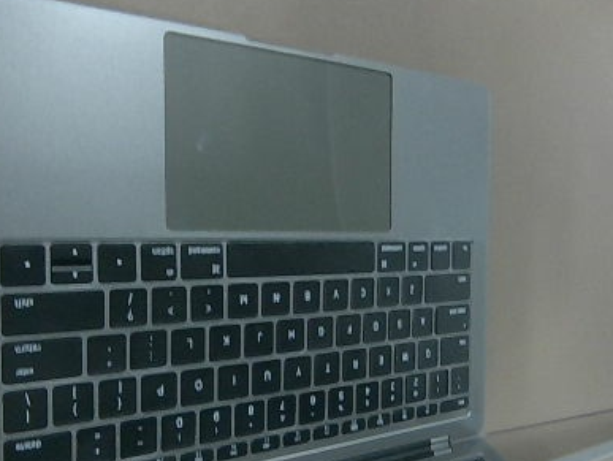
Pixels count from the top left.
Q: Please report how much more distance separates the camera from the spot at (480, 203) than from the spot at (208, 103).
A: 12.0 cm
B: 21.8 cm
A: A
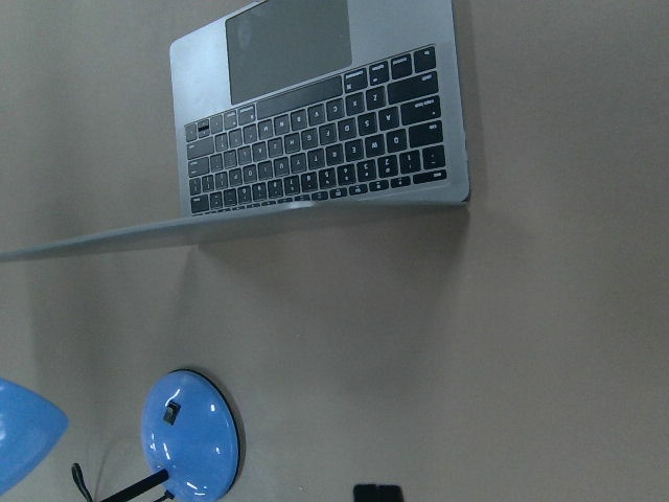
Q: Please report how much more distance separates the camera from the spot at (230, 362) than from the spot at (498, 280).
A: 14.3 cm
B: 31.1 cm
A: A
